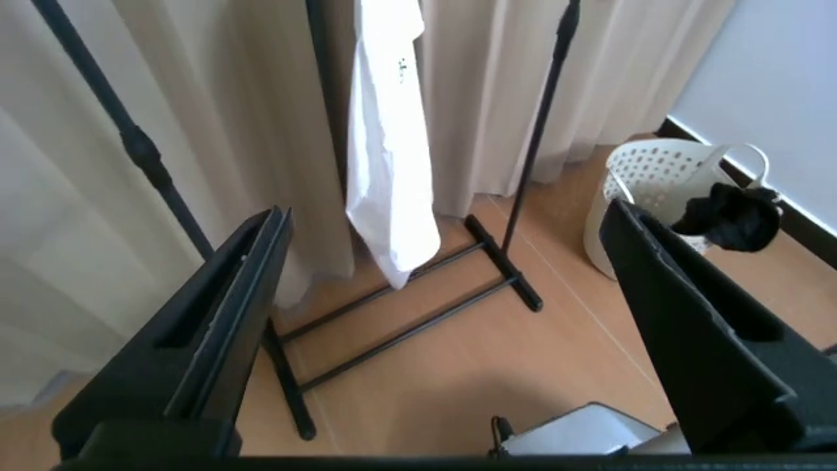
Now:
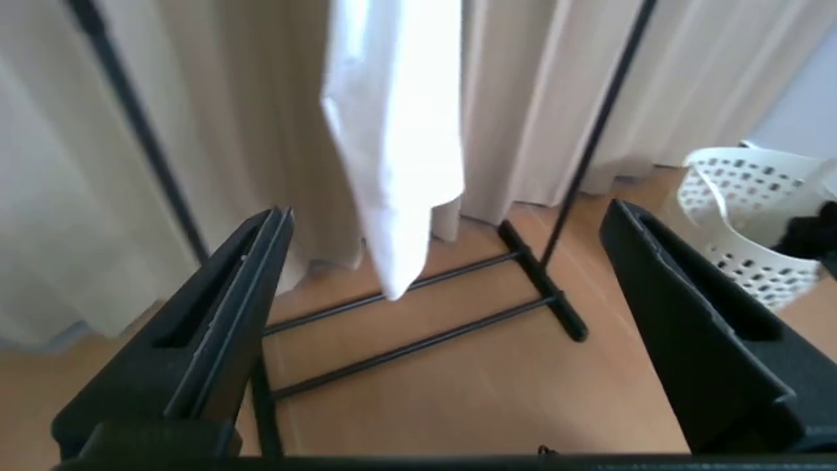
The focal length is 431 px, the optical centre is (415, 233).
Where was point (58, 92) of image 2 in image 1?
[110, 199]
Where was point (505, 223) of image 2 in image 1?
[469, 216]
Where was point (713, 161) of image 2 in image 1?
[634, 151]
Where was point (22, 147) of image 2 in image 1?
[85, 240]
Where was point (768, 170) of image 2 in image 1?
[677, 155]
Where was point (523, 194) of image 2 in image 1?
[482, 187]
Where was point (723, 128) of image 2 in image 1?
[649, 109]
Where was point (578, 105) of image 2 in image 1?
[519, 119]
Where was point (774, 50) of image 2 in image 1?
[681, 44]
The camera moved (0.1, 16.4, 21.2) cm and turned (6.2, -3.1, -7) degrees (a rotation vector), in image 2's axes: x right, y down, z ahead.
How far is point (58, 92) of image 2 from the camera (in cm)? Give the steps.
In image 1: (110, 199)
Lens distortion: small
With the camera's turn undone = (110, 199) rotated by (-6.2, 3.1, 7) degrees = (149, 212)
Parallax in y = 212 - 92 = 120 px
Pixels from centre = 212 - 233 = -21 px
Depth = (focal length · move down - pixels from centre · move ahead) / parallax = (431 · 16.4 - (-21) · 21.2) / 120 = (7068.4 - (-445.2)) / 120 = 7513.6 / 120 = 62.6 cm
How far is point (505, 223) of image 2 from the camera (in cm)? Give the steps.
In image 1: (469, 216)
Lens distortion: small
With the camera's turn undone = (469, 216) rotated by (-6.2, 3.1, 7) degrees = (492, 271)
Parallax in y = 271 - 223 = 48 px
Pixels from centre = 271 - 233 = 38 px
Depth = (focal length · move down - pixels from centre · move ahead) / parallax = (431 · 16.4 - 38 · 21.2) / 48 = (7068.4 - 805.6) / 48 = 6262.8 / 48 = 130.5 cm
